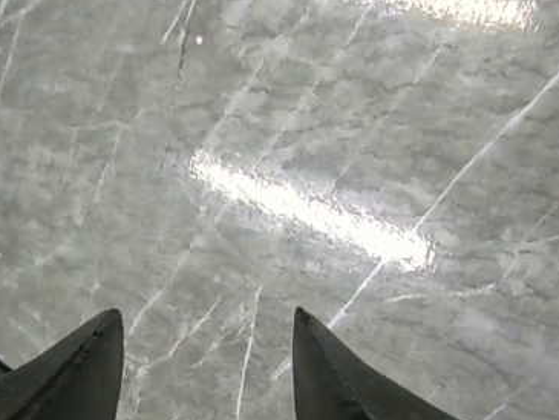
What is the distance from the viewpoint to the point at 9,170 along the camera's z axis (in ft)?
1.266

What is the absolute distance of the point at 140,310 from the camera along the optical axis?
0.345m

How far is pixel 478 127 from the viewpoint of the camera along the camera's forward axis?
0.803 feet

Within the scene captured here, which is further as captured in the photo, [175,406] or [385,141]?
[175,406]

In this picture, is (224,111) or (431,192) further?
(224,111)

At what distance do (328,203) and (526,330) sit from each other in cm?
9.7

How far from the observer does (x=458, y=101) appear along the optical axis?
0.811 ft

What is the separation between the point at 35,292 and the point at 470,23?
1.006 ft

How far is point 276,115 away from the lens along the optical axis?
0.286 m

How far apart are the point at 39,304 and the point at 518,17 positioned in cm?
32.3

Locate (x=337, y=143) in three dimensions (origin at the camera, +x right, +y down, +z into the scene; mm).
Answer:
(25, -29, 273)

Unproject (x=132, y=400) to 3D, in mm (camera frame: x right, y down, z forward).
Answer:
(-91, 118, 358)

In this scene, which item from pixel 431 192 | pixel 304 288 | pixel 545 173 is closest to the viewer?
pixel 545 173

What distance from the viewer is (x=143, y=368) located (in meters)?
0.350

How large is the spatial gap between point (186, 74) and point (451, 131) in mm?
135

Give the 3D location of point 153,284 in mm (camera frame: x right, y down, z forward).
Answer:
(-72, 42, 337)

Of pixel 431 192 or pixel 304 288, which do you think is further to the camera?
pixel 304 288

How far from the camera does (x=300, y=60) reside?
0.277 m

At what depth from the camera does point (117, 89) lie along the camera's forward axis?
33.2 centimetres

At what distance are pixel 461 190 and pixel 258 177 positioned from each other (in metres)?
0.095

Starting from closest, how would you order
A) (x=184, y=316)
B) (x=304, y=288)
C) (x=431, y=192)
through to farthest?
(x=431, y=192) < (x=304, y=288) < (x=184, y=316)

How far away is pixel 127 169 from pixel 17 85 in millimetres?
104

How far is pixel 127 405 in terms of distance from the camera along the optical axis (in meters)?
0.361
